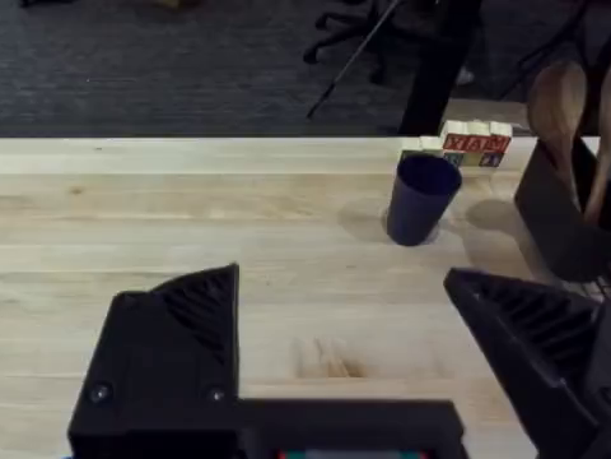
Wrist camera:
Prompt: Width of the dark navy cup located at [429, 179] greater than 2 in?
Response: Yes

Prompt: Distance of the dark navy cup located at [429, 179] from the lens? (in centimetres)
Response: 58.3 cm

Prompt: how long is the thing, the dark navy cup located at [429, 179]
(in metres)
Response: 0.113 m

